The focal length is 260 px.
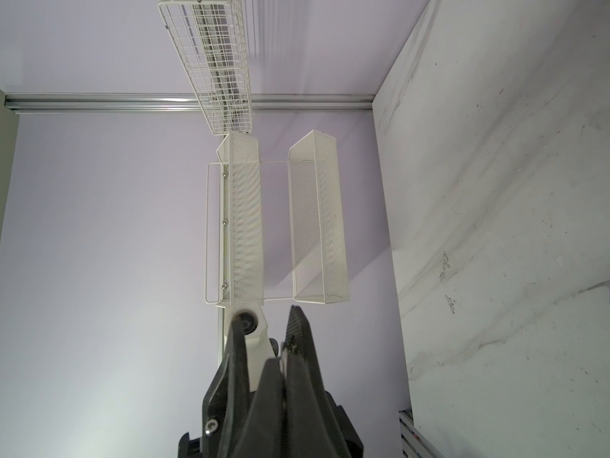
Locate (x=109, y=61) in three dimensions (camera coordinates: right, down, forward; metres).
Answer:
(-0.434, -0.347, 0.523)

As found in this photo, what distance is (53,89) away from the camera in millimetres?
582

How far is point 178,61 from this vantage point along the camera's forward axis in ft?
1.794

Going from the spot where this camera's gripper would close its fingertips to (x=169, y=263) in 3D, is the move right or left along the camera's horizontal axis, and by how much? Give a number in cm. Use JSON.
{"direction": "left", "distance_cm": 31.3}

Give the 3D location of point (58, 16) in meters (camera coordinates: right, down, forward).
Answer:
(-0.453, -0.365, 0.423)

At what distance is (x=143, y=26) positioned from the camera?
1.516 ft

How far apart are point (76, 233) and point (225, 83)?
488mm

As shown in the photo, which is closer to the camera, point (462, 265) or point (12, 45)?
point (462, 265)

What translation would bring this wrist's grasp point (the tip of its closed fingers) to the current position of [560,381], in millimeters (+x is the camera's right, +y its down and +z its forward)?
(258, 91, 184)

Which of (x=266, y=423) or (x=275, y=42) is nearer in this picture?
(x=266, y=423)

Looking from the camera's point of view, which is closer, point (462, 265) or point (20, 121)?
point (462, 265)

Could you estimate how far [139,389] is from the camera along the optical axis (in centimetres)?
53.5

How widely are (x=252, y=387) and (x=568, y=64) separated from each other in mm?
384

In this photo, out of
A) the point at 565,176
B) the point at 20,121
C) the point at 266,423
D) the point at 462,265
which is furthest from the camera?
the point at 20,121

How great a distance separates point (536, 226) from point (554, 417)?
180 millimetres

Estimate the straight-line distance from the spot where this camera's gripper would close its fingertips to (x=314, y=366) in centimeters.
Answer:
2.3

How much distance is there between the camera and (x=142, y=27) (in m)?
0.462

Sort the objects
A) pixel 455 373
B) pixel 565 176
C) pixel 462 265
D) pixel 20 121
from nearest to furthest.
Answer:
pixel 565 176
pixel 462 265
pixel 455 373
pixel 20 121

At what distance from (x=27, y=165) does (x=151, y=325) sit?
0.499 metres

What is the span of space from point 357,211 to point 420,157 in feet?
0.708

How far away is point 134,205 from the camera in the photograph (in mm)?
598

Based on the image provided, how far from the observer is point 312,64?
1.955ft

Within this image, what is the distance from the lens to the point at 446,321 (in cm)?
44.2

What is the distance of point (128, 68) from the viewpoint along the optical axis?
21.60 inches

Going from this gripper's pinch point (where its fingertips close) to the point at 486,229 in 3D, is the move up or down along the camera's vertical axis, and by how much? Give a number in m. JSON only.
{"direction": "up", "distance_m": 0.047}

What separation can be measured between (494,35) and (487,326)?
0.341 metres

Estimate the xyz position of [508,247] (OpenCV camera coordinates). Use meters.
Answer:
(0.237, 0.019, 0.326)
